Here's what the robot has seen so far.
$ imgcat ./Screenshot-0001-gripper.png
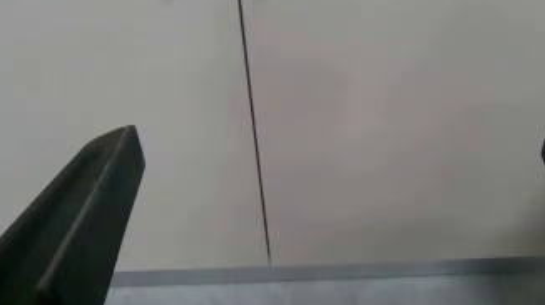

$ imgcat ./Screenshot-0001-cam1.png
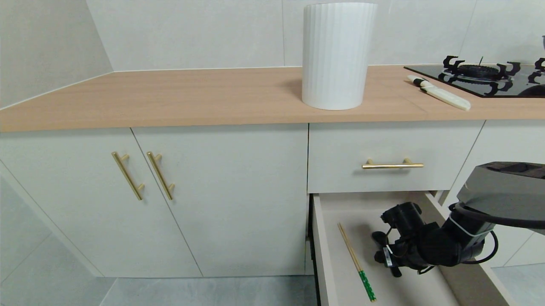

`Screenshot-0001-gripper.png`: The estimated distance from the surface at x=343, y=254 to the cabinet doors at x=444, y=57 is 292 mm.
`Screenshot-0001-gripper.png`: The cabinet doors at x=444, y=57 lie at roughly 468 mm from the camera.
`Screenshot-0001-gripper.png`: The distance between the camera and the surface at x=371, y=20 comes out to 447 mm.
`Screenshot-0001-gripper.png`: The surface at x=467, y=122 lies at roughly 516 mm from the camera.
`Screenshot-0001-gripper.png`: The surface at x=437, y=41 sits 457 mm from the camera.
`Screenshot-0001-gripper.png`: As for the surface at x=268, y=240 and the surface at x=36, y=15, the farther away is the surface at x=268, y=240.
